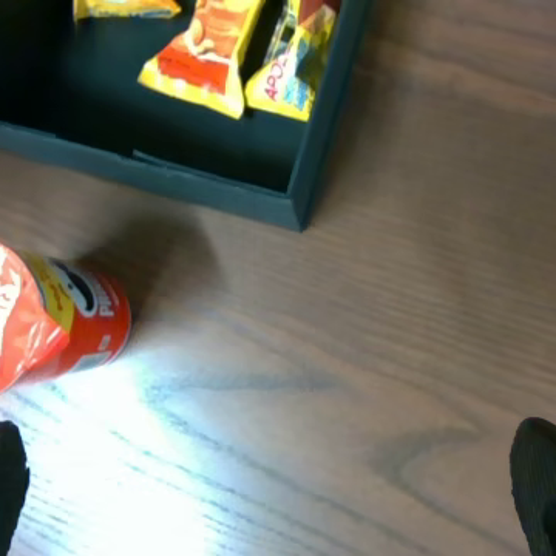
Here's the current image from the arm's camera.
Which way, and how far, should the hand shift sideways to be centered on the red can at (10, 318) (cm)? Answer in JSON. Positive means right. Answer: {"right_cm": -10.8}
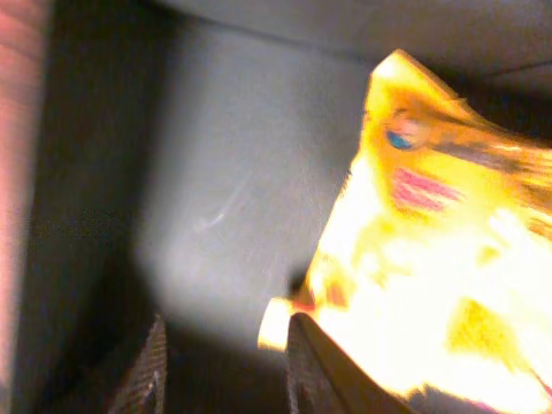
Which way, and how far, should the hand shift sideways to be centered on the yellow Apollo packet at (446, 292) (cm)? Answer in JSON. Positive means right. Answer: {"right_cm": 7.5}
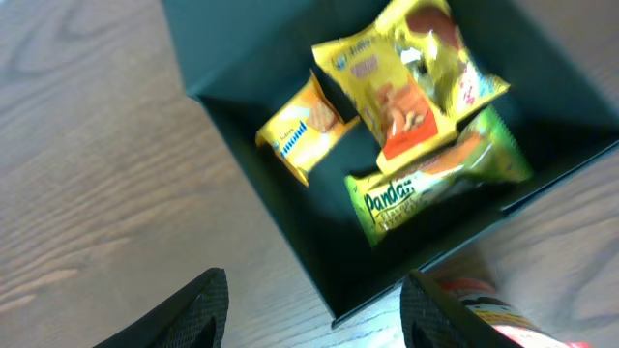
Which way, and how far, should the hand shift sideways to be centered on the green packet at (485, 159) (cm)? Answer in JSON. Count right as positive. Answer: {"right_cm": 12.4}
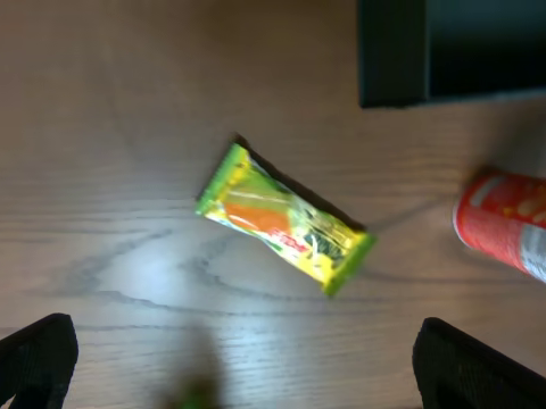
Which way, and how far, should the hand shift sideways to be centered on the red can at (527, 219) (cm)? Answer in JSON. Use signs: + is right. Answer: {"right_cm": 17.7}
